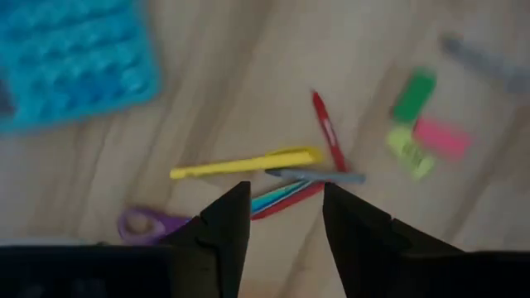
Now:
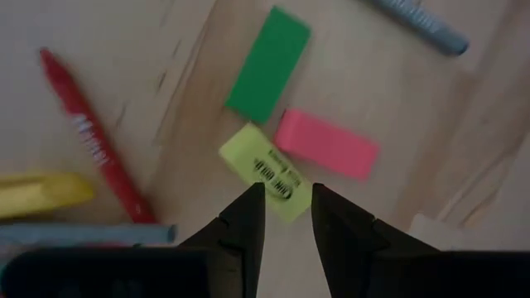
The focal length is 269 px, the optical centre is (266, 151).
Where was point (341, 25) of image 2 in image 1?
[453, 74]
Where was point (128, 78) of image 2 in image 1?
[346, 103]
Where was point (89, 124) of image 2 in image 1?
[328, 123]
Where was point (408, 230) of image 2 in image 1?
[484, 190]
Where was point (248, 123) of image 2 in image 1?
[401, 126]
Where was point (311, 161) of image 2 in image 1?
[431, 146]
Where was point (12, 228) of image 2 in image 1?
[293, 171]
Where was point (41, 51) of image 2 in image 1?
[313, 91]
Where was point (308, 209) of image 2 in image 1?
[426, 173]
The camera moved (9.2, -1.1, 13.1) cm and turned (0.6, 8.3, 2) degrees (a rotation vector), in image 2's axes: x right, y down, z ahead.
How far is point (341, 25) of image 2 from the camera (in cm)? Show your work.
Match in image 1: (453, 74)
Lens distortion: small
Without the rotation = (453, 74) rotated by (-0.6, -8.3, -2) degrees = (397, 78)
Disparity in x = 397 - 341 = 56 px
Pixels from centre = 397 - 266 = 131 px
Depth = (focal length * move right - pixels from centre * move ahead) / disparity = (269 * 9.2 - 131 * 13.1) / 56 = (2474.8 - 1716.1) / 56 = 758.7 / 56 = 13.5 cm
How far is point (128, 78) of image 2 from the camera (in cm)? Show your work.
Match in image 1: (346, 103)
Lens distortion: small
Without the rotation = (346, 103) rotated by (-0.6, -8.3, -2) degrees = (303, 105)
Disparity in x = 303 - 128 = 175 px
Pixels from centre = 303 - 266 = 37 px
Depth = (focal length * move right - pixels from centre * move ahead) / disparity = (269 * 9.2 - 37 * 13.1) / 175 = (2474.8 - 484.7) / 175 = 1990.1 / 175 = 11.4 cm
